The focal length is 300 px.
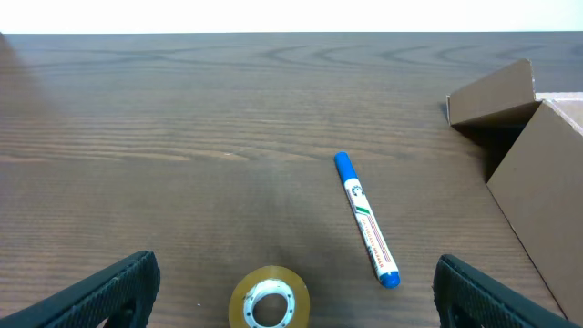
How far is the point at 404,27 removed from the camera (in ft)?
1.842

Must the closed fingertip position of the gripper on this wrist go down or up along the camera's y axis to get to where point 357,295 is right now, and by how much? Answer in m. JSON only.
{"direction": "down", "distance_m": 0.065}

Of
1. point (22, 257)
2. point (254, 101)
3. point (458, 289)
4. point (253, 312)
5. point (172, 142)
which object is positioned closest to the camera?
point (458, 289)

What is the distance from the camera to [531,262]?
24.0 centimetres

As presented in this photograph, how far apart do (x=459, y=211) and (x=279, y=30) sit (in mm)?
455

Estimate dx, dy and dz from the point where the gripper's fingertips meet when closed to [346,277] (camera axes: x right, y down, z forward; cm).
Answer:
(4.3, 5.5, 13.8)

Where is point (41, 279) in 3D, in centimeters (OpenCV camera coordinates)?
(-20.1, 9.1, 23.3)

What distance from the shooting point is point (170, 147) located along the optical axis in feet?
1.116

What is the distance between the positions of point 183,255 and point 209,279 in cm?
3.3

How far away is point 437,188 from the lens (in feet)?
0.967

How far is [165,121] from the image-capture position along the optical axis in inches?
14.73

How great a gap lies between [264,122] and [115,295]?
30.7cm

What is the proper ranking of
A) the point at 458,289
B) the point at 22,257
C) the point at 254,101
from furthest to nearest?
the point at 254,101 > the point at 22,257 > the point at 458,289

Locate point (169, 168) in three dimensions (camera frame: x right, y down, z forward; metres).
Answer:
(-0.133, 0.003, 0.317)

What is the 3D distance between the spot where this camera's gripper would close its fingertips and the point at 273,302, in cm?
14.1

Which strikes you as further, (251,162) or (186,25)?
(186,25)

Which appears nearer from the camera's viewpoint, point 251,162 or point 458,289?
point 458,289

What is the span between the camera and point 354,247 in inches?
9.88

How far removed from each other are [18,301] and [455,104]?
45.7cm

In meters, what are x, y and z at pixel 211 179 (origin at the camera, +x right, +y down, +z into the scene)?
(-0.085, 0.015, 0.306)

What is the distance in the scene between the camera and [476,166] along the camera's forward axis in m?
0.315

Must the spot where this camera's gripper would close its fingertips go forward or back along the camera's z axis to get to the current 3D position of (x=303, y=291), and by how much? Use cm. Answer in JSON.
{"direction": "forward", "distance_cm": 11.4}

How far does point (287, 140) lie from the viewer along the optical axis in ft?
1.135

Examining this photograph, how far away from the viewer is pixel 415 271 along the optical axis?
0.236 metres

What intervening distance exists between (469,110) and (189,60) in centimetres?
41.7

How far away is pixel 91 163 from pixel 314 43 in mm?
394

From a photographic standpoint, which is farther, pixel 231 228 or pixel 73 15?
pixel 73 15
